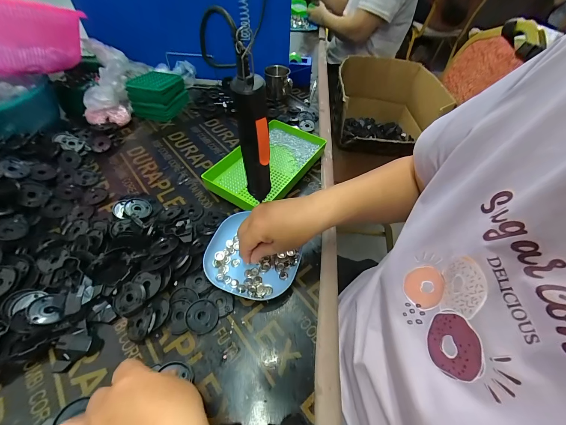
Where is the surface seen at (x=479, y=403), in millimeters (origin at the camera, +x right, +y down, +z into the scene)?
(127, 123, 156)

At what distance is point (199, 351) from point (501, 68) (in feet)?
3.069

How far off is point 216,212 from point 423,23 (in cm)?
268.9

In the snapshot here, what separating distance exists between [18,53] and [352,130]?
97.8 cm

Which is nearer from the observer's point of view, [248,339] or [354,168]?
[248,339]

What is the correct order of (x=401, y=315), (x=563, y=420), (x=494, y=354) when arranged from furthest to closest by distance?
(x=401, y=315) > (x=494, y=354) > (x=563, y=420)

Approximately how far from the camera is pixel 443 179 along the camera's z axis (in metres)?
0.248

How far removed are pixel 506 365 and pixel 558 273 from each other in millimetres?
67

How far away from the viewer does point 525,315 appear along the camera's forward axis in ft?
0.508

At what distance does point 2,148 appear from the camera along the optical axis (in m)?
0.454

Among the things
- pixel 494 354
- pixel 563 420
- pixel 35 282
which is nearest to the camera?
pixel 563 420

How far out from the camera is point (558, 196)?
0.508 ft

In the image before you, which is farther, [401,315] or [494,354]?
[401,315]

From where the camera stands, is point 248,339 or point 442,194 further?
point 248,339

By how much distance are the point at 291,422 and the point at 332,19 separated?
1.341m

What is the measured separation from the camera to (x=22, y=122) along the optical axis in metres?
0.500

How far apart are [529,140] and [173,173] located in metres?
0.536

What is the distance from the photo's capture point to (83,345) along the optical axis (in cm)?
30.0

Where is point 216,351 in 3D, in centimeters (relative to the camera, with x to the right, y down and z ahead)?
(-8.6, 18.1, 31.6)

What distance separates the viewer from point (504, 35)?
2.138 feet

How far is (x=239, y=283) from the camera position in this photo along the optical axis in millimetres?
368

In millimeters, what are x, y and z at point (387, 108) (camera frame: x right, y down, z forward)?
(440, -440, 1021)

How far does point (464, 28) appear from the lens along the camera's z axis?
6.671ft
